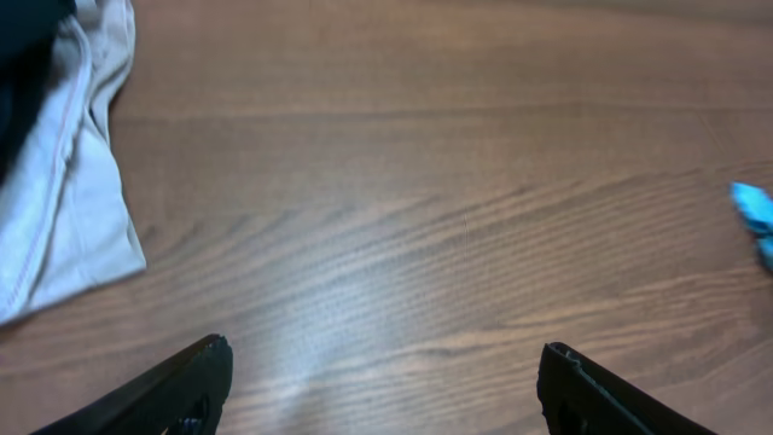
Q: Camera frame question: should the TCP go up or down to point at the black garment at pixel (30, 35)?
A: up
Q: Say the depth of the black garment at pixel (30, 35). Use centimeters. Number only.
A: 21.2
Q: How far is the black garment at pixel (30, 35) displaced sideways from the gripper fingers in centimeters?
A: left 19.5
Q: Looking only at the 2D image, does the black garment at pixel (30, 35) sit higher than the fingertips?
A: yes
